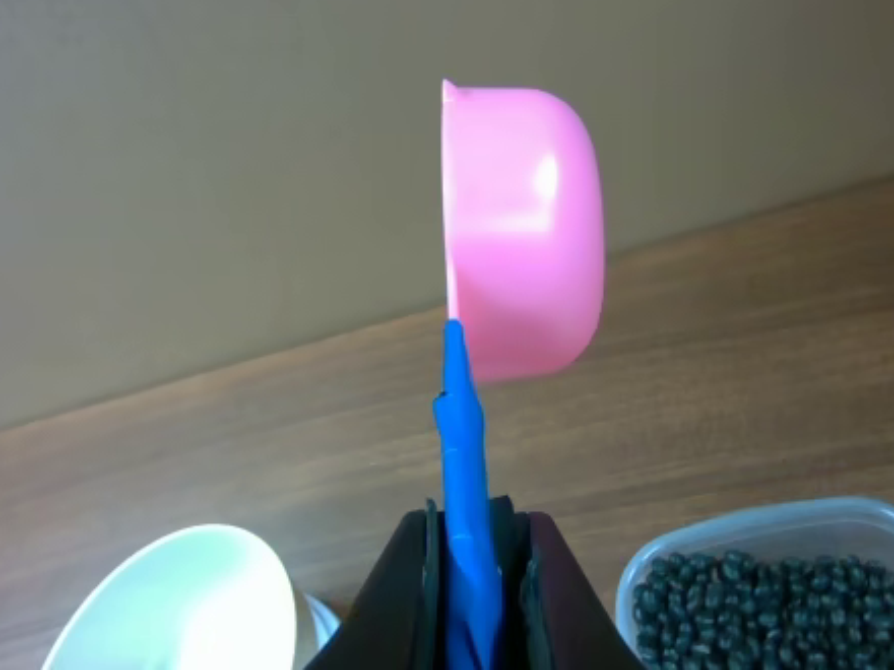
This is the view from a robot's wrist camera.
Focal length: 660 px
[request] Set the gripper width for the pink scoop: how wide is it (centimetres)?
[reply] Looks like 3.2 centimeters.
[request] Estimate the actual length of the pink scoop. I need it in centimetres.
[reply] 6.0 centimeters.
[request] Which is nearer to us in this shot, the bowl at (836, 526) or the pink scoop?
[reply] It looks like the pink scoop is nearer.
